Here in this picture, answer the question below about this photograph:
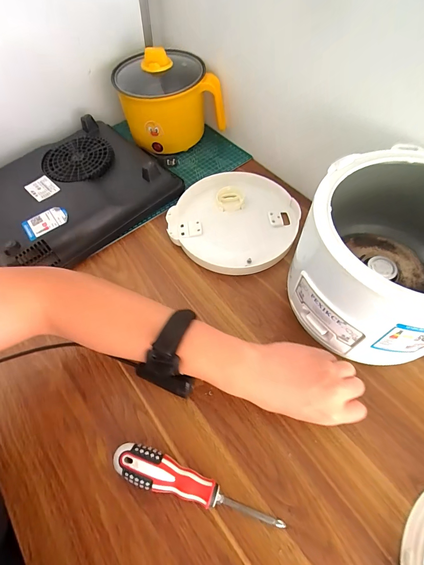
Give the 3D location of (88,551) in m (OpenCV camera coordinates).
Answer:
(-0.126, 0.274, 0.299)

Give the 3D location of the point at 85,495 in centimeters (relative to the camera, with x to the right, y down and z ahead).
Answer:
(-14.0, 23.5, 32.4)

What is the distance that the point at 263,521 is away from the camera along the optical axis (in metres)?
0.31

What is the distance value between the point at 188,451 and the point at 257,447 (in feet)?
0.26

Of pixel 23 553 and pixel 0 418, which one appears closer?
pixel 23 553

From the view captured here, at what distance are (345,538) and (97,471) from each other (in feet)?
0.90

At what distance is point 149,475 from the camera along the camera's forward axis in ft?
0.99

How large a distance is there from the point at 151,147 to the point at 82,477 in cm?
55.6

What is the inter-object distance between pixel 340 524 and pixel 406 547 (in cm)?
5.7

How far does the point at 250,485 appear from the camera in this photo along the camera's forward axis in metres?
0.32

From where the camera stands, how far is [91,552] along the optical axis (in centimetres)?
29.9

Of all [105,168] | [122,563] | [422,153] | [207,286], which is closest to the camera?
[122,563]

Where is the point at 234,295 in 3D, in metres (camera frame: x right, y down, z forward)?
(0.033, 0.020, 0.439)

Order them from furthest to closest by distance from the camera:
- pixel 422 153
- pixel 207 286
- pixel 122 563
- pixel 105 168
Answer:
pixel 105 168 → pixel 207 286 → pixel 422 153 → pixel 122 563

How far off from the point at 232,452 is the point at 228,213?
36.8 centimetres

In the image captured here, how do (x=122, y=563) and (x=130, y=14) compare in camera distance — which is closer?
(x=122, y=563)

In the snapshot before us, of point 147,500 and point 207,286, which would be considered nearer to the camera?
point 147,500

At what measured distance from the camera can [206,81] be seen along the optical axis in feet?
1.72

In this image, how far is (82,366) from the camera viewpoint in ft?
1.30

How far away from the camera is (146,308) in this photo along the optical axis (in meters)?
0.31

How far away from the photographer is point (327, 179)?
32.0 cm

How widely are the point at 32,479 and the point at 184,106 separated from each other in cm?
59.2

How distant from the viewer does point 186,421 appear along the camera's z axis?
357 millimetres
